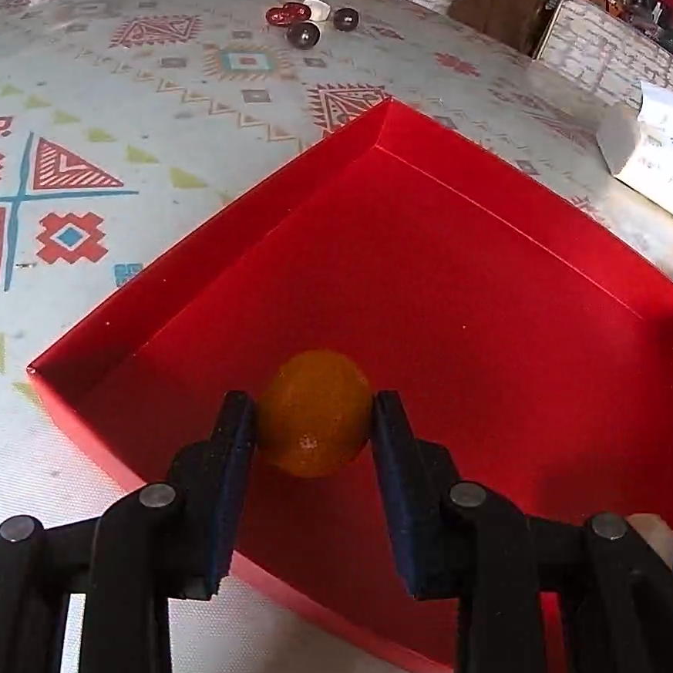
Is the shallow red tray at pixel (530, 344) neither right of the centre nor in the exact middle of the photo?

no

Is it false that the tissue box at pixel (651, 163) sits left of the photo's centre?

yes

